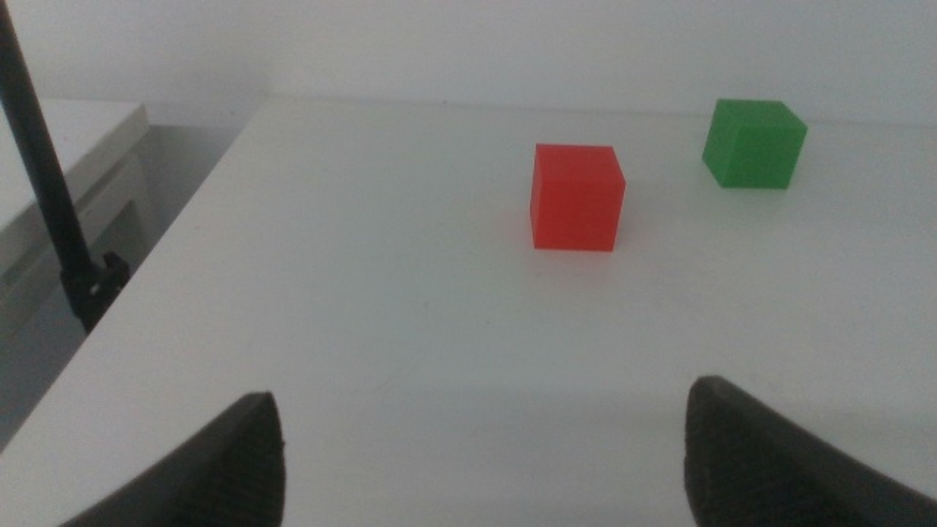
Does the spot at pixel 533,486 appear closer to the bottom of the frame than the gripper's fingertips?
yes
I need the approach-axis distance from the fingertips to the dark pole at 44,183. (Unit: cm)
32.9
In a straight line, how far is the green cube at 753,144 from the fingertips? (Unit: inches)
17.0
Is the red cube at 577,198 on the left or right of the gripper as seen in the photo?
right
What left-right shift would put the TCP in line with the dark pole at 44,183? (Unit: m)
left: 0.281
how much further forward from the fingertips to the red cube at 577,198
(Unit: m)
0.290
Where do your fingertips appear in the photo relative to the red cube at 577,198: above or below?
below
